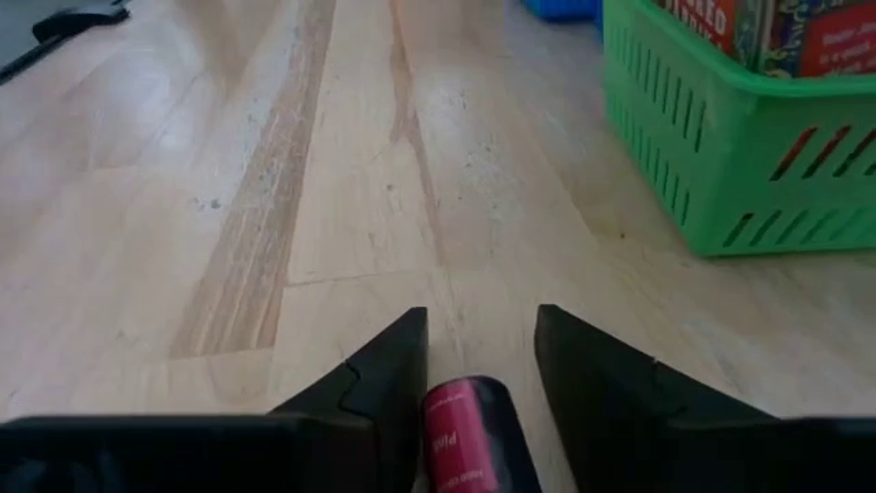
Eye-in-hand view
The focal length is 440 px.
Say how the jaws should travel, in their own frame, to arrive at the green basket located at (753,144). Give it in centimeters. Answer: In the end effector's own frame, reaching the green basket located at (753,144) takes a move of 6.7 centimeters to the right, 4.2 centimeters up and 1.5 centimeters forward.
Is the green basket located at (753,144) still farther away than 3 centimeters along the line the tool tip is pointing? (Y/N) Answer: N
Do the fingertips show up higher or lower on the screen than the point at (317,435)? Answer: In the camera image, the fingertips appear higher than the point at (317,435).
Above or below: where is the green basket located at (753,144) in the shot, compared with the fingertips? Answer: The green basket located at (753,144) appears above the fingertips in the shot.
